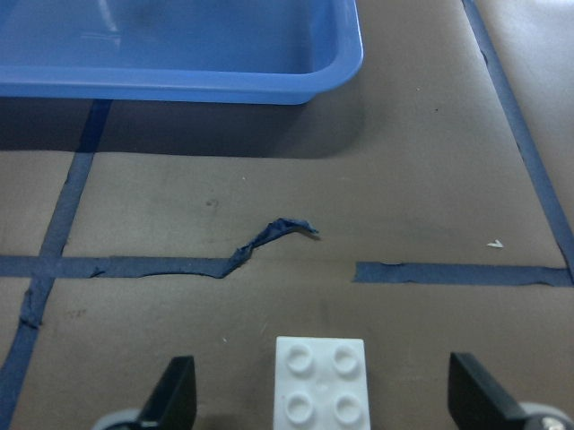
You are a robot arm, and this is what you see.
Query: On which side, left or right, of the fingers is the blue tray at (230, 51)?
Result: Left for the blue tray at (230, 51).
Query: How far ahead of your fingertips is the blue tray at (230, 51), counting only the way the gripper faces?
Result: 12.1cm.
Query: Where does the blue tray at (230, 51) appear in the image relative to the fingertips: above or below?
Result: In the image, the blue tray at (230, 51) is above the fingertips.
